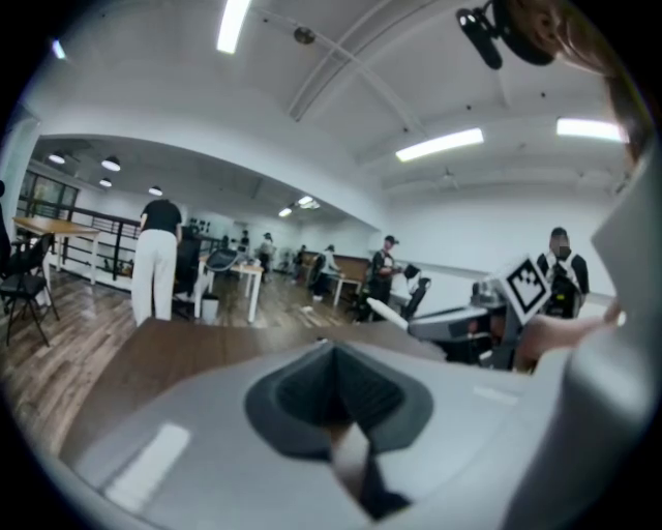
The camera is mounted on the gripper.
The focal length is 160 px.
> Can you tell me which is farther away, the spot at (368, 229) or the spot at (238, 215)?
The spot at (238, 215)
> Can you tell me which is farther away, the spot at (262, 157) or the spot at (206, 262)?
The spot at (262, 157)
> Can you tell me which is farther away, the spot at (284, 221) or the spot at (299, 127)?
The spot at (284, 221)
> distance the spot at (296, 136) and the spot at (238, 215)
4.13 metres
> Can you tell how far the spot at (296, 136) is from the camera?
2.24 metres
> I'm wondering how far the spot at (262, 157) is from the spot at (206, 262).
1.76 metres
